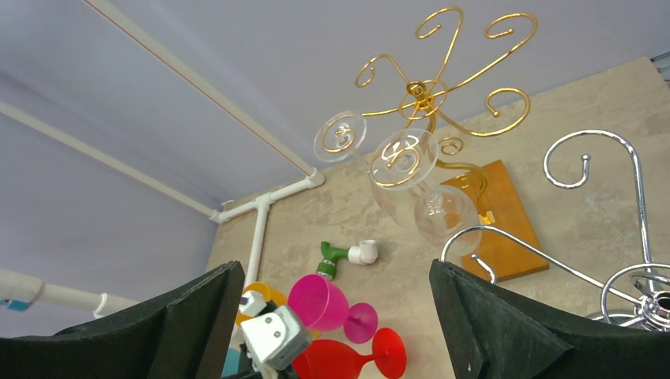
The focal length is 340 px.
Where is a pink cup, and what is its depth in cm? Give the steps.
Position in the image: (317, 300)
Edge pixels: (299, 279), (338, 327)
Span in the image = sqrt((338 - 299)**2 + (327 - 279)**2) = 62 px
Physical span ~ 9.9 cm
Depth = focal length * physical span / span in the image = 340 * 9.9 / 62 = 54.3 cm
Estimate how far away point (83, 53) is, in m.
0.675
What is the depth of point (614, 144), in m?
0.551
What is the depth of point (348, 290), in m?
0.700
